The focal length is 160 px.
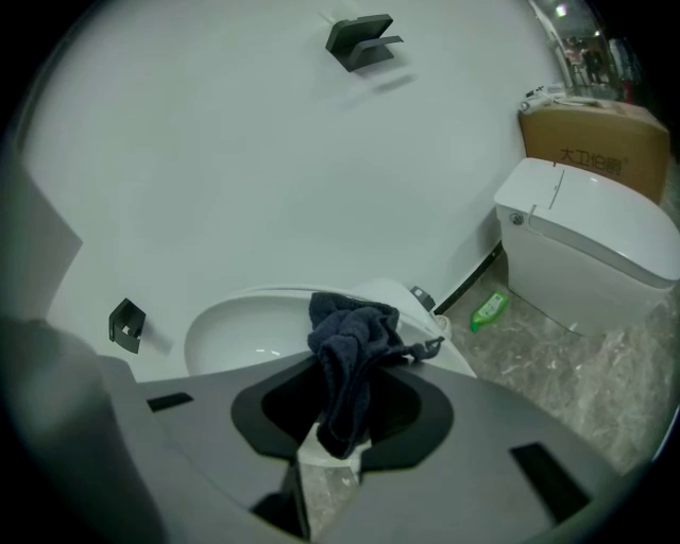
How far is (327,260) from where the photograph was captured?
455mm

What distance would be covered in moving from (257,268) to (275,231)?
0.376 ft

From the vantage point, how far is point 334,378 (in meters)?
0.092

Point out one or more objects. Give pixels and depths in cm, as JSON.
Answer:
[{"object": "dark blue cloth", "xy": [352, 352], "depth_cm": 9.4}]

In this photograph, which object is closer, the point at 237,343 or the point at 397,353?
the point at 397,353

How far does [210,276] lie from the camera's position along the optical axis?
0.373 m

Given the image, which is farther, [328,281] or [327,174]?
[328,281]

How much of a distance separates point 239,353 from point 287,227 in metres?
0.318

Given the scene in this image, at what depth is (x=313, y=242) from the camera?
0.420m

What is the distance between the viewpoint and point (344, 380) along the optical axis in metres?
0.089

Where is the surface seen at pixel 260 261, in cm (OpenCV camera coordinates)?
(-22.0, -3.1, 39.9)

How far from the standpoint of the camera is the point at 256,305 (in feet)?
0.423

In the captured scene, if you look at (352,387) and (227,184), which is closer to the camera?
(352,387)

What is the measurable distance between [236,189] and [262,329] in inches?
13.84

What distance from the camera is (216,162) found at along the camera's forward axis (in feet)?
0.866

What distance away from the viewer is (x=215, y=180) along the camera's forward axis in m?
0.282

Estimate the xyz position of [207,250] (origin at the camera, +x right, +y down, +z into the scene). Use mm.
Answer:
(-353, -61, 343)

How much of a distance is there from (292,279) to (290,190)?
24.0 centimetres
